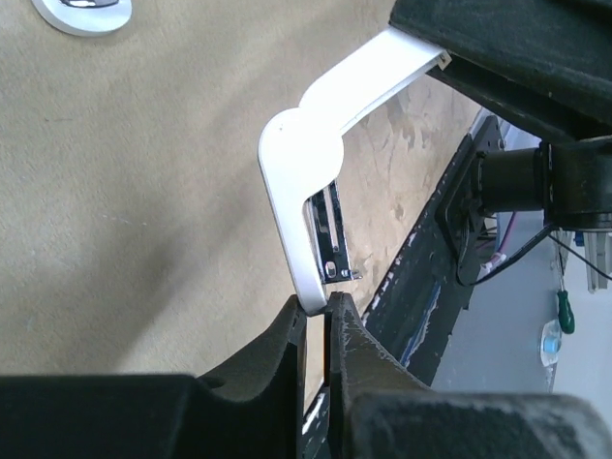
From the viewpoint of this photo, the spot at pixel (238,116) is 200 millimetres away.
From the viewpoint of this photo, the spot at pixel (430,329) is 338 millimetres away.
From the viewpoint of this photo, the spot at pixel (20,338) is 135 millimetres away.
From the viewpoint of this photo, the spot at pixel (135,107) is 162 millimetres away.
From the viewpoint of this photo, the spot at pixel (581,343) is 2444 millimetres away.
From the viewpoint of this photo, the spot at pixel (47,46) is 141 millimetres away.
